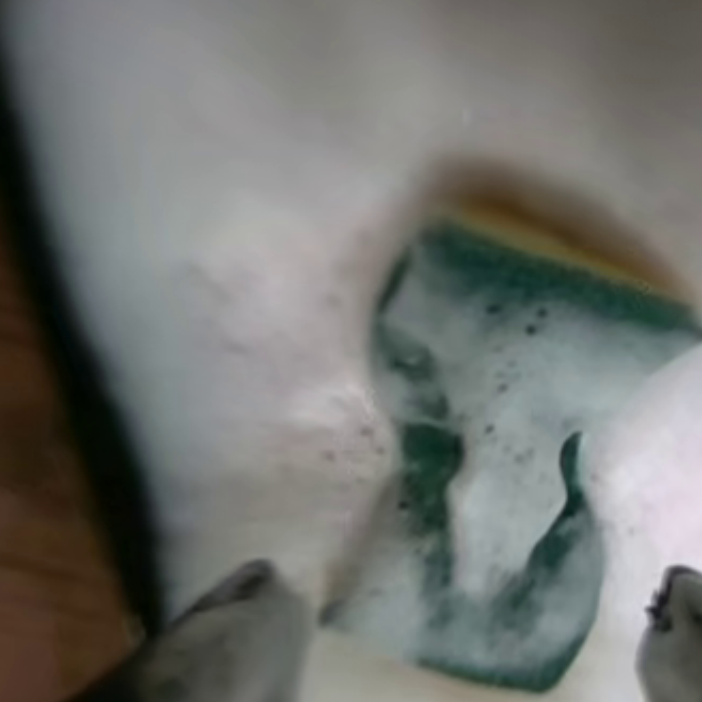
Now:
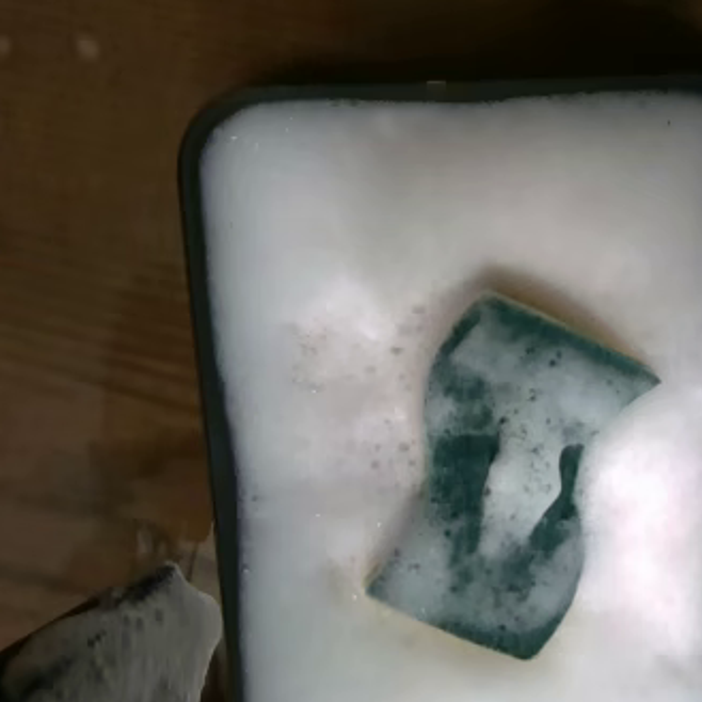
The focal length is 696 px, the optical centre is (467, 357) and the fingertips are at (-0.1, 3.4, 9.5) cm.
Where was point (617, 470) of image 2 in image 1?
[650, 454]
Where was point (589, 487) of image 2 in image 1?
[606, 474]
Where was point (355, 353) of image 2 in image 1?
[282, 302]
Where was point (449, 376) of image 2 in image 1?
[390, 345]
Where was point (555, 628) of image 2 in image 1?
[576, 652]
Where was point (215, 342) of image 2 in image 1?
[66, 297]
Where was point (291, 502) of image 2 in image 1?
[219, 503]
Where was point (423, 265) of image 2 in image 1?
[370, 167]
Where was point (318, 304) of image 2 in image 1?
[218, 233]
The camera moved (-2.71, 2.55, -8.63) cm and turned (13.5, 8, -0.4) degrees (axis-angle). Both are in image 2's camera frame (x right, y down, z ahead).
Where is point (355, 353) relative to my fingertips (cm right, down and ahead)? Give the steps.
In image 1: (282, 302)
Lens distortion: small
With the camera's turn undone = (282, 302) rotated by (-13.5, -8, 0.4) degrees = (170, 467)
Disparity in x = 170 - 355 = -185 px
Pixels from centre = 170 - 467 = -297 px
Depth = (focal length × move right - pixels from centre × move ahead) / disparity = (696 × (-2.71) - (-297) × (-8.63)) / (-185) = (-1886.16 - 2563.11) / (-185) = -4449.27 / (-185) = 24.1 cm
Right of the camera = (x - centre x) × depth / focal length = (355 - 467) × 24.1 / 696 = -3.9 cm
Down from the camera = (y - centre y) × depth / focal length = (353 - 357) × 24.1 / 696 = -0.1 cm
From the fingertips = (right, down, depth) - fingertips = (-3.9, -0.1, 24.1) - (-0.1, 3.4, 9.5) = (-3.8, -3.5, 14.6) cm
Between the fingers? no
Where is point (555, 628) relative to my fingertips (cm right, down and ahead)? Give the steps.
In image 1: (576, 652)
Lens distortion: small
With the camera's turn undone = (576, 652) rotated by (-13.5, -8, 0.4) degrees = (483, 866)
Disparity in y = 866 - 628 = 238 px
Pixels from centre = 866 - 357 = 509 px
Depth = (focal length × move down - pixels from centre × move ahead) / disparity = (696 × 2.55 - 509 × (-8.63)) / 238 = (1774.8 - (-4392.67)) / 238 = 6167.47 / 238 = 25.9 cm
Right of the camera = (x - centre x) × depth / focal length = (555 - 467) × 25.9 / 696 = 3.3 cm
Down from the camera = (y - centre y) × depth / focal length = (628 - 357) × 25.9 / 696 = 10.1 cm
From the fingertips = (right, down, depth) - fingertips = (3.3, 10.1, 25.9) - (-0.1, 3.4, 9.5) = (3.4, 6.7, 16.4) cm
Between the fingers? no
